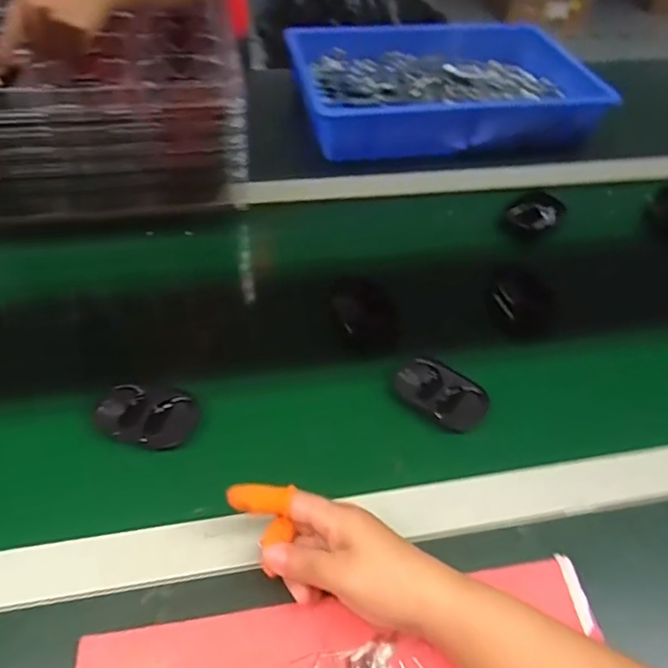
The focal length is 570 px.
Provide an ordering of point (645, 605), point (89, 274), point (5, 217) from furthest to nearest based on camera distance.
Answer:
1. point (89, 274)
2. point (5, 217)
3. point (645, 605)

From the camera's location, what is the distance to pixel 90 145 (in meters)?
0.596

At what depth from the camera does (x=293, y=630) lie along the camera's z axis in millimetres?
382

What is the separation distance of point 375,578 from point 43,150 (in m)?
0.523

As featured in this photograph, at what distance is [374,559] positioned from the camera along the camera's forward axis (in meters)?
0.354

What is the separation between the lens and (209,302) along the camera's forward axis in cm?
79.4

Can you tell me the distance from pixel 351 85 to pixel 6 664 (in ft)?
2.762

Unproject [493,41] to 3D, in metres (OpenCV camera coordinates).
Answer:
(0.261, -0.479, 0.929)

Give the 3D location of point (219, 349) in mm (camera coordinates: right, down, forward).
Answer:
(-164, 23, 812)

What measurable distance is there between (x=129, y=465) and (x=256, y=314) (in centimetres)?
26.8

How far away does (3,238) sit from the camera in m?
0.684

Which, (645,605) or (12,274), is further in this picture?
(12,274)

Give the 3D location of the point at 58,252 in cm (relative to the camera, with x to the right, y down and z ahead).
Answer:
(-35.1, -10.4, 72.2)

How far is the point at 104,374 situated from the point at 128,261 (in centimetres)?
16.9

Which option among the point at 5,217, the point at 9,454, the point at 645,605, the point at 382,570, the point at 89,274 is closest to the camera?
the point at 382,570

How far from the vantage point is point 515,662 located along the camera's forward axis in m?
0.325

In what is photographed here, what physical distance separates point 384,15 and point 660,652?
69.94 inches

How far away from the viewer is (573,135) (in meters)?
0.827

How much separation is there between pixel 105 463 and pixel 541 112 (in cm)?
70.7

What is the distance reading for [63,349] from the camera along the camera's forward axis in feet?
2.526

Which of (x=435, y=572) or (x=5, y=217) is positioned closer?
(x=435, y=572)

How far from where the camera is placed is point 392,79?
0.895 metres
